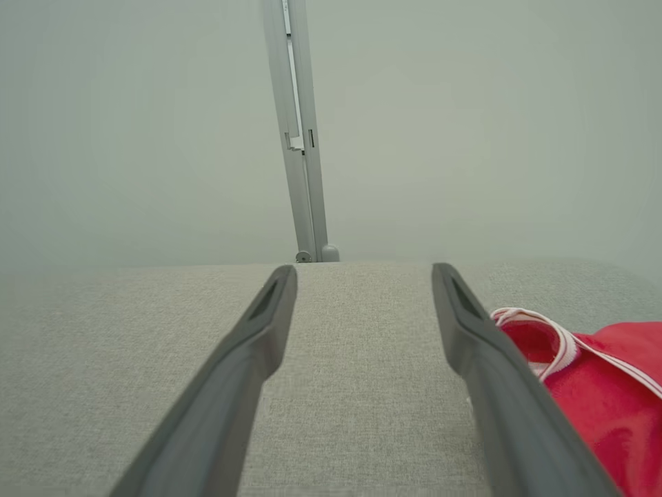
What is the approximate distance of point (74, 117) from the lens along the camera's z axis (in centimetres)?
72.2

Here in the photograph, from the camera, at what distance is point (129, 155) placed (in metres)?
0.745

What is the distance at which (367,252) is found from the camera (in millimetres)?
800

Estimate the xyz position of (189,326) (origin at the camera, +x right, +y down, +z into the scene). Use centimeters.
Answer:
(-14.6, 8.1, 36.2)

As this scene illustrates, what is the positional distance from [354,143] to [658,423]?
62.4 cm

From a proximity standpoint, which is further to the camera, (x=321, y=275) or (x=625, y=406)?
(x=321, y=275)

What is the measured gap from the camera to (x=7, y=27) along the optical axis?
65.0 cm

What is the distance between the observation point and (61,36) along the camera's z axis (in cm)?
65.0

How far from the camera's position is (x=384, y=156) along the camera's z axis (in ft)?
2.280

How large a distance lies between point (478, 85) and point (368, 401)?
1.973ft

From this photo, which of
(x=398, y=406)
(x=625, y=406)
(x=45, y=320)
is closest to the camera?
(x=625, y=406)

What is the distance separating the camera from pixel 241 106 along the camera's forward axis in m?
0.674

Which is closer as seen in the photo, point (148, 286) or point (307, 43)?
point (148, 286)

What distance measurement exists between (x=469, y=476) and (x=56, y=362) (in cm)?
37.2

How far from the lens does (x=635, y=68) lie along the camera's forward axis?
565mm

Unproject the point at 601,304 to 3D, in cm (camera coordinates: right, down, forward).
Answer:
(29.3, 6.0, 34.9)

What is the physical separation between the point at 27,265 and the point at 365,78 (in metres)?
0.967

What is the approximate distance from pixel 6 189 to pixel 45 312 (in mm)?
622

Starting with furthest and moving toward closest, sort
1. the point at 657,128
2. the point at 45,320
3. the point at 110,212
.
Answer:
1. the point at 110,212
2. the point at 657,128
3. the point at 45,320

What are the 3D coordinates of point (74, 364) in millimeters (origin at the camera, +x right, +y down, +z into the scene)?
(-239, 109, 325)

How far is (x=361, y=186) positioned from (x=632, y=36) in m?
0.552

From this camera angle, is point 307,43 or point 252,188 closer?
point 307,43

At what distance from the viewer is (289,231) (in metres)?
0.785
